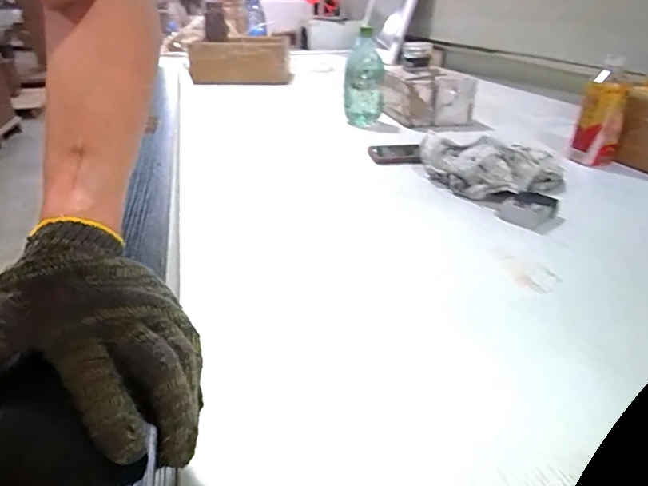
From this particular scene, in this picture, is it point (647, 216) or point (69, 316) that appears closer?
point (69, 316)

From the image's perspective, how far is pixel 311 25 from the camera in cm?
245.4

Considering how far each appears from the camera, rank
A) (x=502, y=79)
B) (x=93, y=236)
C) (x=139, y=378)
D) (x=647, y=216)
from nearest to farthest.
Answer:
(x=139, y=378) → (x=93, y=236) → (x=647, y=216) → (x=502, y=79)

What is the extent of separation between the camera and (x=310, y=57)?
7.150ft

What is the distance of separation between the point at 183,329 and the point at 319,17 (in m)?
2.478

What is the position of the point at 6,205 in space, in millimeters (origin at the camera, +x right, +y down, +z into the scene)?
(-1597, -187, 2400)

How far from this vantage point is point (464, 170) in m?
0.716

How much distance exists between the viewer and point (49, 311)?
0.257 metres

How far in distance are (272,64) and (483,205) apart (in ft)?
3.557

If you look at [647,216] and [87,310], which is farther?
[647,216]

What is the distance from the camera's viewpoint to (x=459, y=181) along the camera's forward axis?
0.709 m

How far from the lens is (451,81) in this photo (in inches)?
40.98

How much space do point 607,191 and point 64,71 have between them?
0.720 meters

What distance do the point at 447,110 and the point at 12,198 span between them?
2.295 metres

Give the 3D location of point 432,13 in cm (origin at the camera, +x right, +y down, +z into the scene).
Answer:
(41.5, -87.4, 181.9)

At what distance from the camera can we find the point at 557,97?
4.299 ft

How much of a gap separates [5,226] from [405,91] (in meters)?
2.236

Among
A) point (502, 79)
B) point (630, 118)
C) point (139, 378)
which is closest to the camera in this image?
point (139, 378)

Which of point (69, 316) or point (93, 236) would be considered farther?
point (93, 236)

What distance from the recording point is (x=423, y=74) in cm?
108.5

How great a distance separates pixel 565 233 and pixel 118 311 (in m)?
0.528

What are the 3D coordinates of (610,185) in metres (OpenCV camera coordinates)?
(0.442, -0.089, 0.735)

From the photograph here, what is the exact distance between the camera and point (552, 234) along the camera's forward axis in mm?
599
